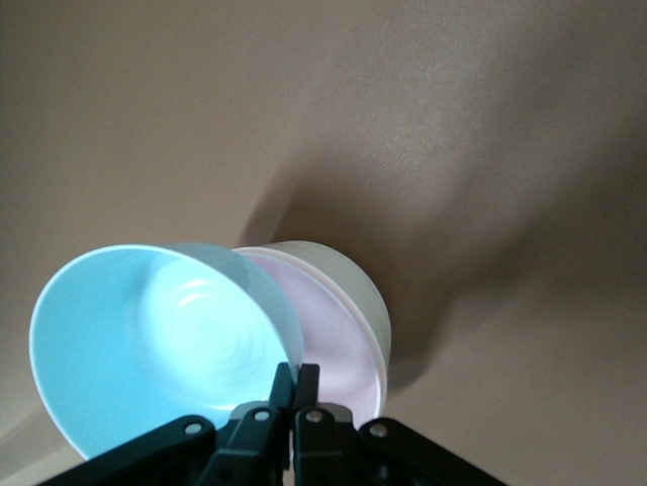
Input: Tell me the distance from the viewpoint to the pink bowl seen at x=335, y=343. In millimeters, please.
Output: 214 mm
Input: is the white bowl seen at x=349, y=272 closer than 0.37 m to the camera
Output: yes
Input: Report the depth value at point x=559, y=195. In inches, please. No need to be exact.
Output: 6 in
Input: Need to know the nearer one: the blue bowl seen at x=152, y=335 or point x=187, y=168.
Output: the blue bowl seen at x=152, y=335
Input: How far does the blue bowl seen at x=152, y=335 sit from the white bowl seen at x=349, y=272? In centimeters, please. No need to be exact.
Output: 11 cm
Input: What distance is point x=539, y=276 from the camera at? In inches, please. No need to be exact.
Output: 7 in
